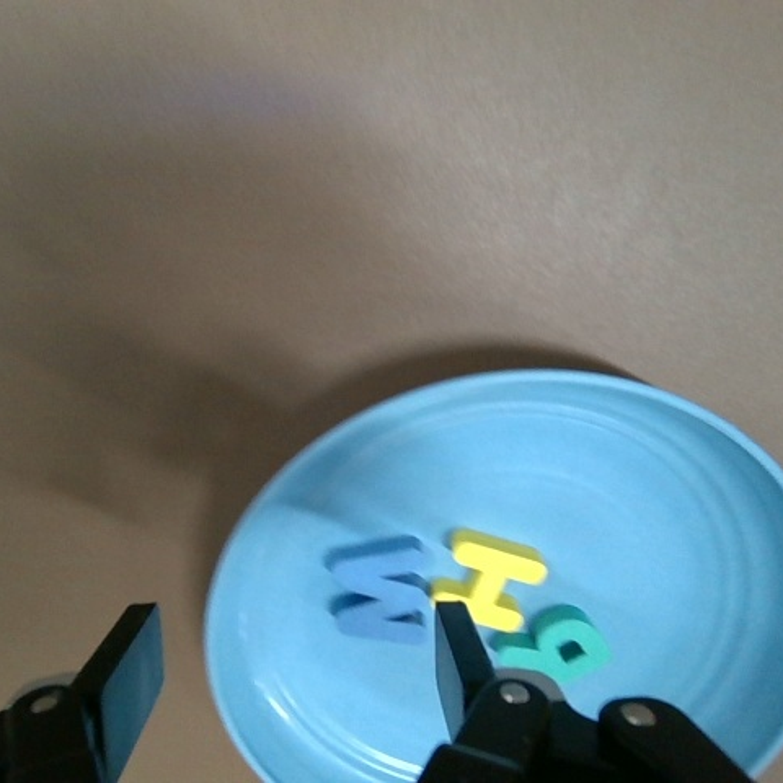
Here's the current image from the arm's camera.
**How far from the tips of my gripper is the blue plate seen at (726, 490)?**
135 mm

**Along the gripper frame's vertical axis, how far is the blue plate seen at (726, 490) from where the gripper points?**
up by 27 mm

